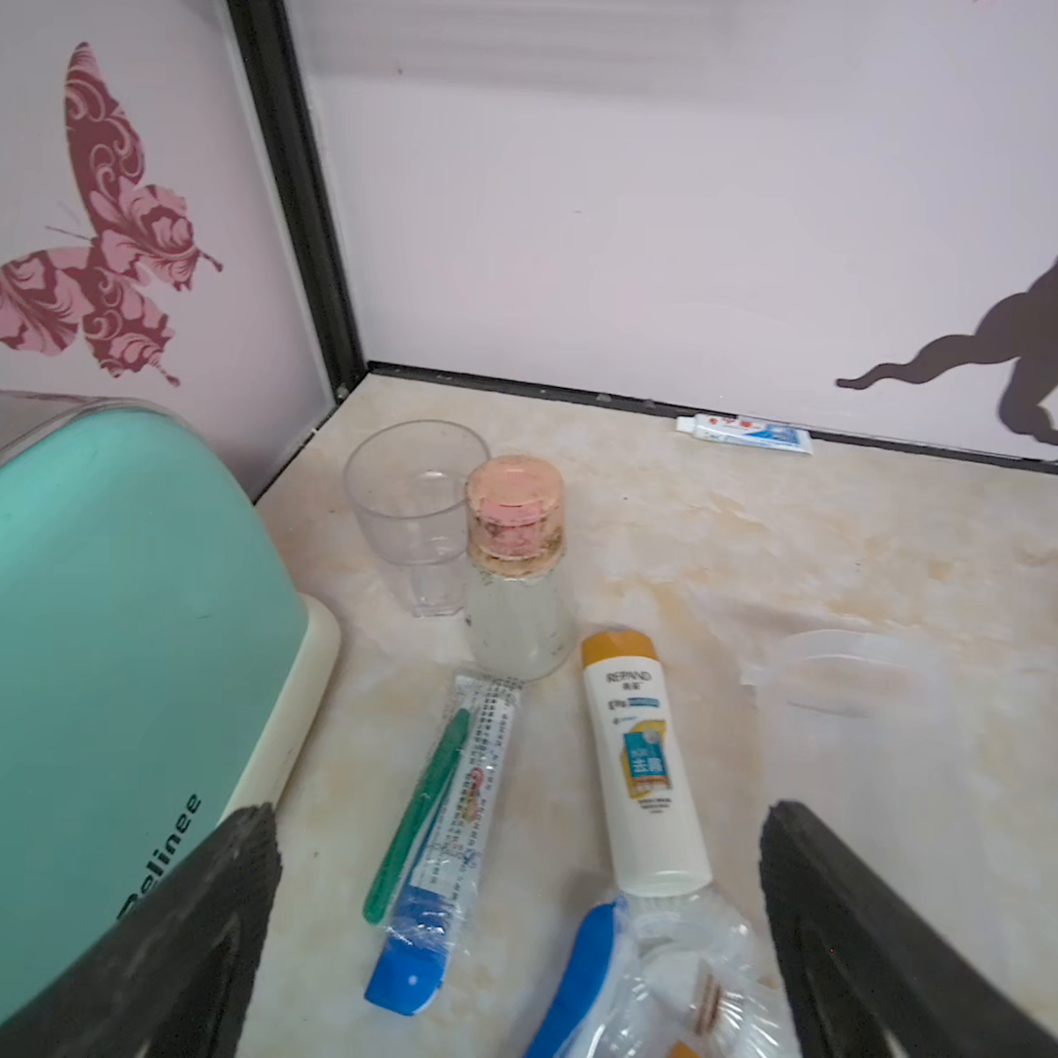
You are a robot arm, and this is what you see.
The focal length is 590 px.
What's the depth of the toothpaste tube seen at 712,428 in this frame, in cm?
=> approximately 48.0 centimeters
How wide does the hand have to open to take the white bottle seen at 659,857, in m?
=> approximately 0.039 meters
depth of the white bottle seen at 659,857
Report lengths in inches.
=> approximately 9.9 inches
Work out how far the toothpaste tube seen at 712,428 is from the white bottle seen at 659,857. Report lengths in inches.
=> approximately 12.6 inches
